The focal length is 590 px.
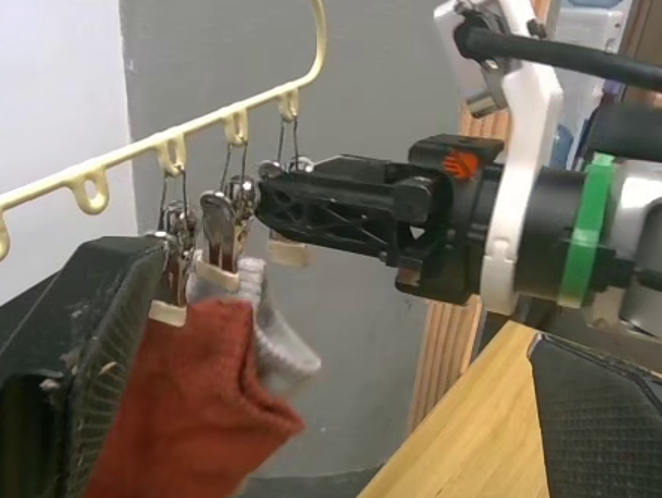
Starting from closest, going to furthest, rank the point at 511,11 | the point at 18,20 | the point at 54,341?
the point at 54,341, the point at 511,11, the point at 18,20

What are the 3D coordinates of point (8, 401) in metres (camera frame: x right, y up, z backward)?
(-0.035, -0.016, -0.061)

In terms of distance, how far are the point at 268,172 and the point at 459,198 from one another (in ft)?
0.26

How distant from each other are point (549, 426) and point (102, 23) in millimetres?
843

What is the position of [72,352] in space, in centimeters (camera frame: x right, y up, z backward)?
(-2.9, -1.2, -6.4)

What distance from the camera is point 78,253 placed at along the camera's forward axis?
79 mm

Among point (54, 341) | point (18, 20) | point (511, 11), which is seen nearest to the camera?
point (54, 341)

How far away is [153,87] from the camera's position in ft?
2.71

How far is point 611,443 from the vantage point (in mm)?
81

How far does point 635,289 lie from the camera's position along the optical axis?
190 mm

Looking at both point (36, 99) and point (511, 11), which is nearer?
point (511, 11)

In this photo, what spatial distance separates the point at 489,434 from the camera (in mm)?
473

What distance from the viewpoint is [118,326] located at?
2.83 inches

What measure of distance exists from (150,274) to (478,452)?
42.6cm

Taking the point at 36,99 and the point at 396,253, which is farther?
the point at 36,99

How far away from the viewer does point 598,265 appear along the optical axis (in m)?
0.19

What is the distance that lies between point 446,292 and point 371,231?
36mm

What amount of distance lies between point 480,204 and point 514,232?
0.02 meters

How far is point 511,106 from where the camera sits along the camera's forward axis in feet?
0.66

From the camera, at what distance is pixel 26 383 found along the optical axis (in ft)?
0.20

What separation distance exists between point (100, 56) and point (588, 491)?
855 millimetres

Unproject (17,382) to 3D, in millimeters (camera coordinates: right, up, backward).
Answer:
(-34, -14, -61)

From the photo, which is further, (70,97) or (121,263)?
(70,97)
